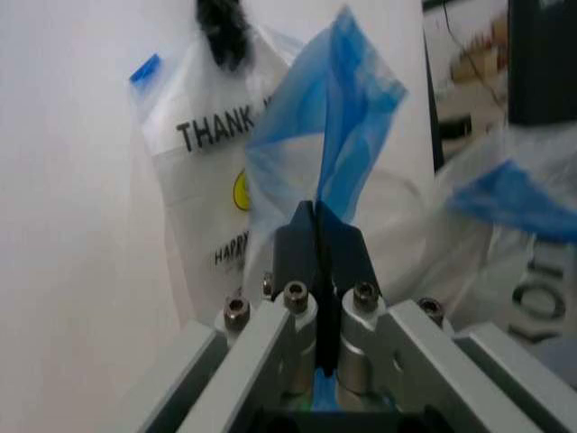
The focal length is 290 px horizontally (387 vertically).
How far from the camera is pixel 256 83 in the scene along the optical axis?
46.8cm

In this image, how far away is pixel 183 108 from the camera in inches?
15.29

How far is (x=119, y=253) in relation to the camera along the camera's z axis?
1.443 ft

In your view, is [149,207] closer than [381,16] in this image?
Yes

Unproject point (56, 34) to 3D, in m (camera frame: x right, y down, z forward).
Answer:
(-0.295, -0.177, 0.374)

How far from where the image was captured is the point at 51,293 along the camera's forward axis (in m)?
0.41

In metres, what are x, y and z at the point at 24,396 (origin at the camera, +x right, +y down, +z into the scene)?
(-0.366, 0.189, 0.410)

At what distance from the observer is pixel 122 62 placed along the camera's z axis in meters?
0.41

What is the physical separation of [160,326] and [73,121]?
26.1 centimetres

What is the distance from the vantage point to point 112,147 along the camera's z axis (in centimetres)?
41.8

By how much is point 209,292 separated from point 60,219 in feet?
0.71

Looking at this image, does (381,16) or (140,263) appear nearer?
(140,263)

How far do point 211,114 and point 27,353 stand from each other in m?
0.36

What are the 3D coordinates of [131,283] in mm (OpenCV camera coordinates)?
(-239, 77, 452)

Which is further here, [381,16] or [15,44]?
[381,16]

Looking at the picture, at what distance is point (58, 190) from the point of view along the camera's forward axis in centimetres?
39.6

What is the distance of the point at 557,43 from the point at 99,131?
0.89 m

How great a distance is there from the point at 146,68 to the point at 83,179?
5.83 inches

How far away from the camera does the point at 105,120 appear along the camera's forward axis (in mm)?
411

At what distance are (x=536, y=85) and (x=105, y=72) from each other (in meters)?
0.88

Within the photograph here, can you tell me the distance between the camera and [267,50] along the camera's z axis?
468 mm
